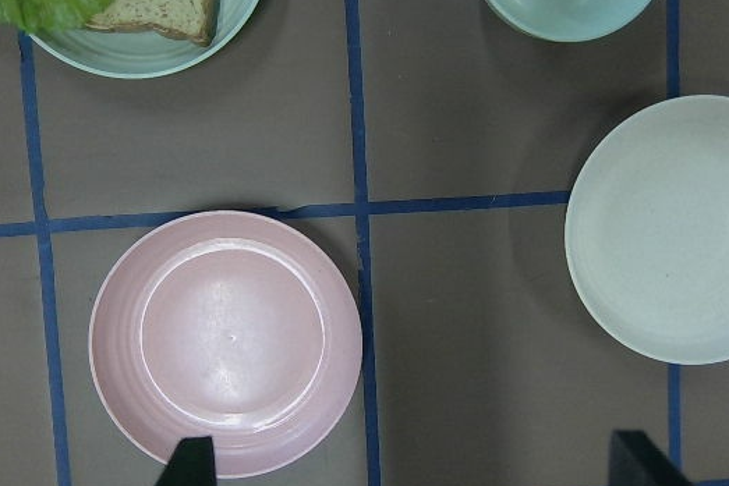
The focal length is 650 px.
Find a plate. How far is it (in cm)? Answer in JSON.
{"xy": [683, 217], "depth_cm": 49.7}
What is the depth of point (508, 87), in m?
0.492
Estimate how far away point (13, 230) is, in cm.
49.2
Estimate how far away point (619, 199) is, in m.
0.494
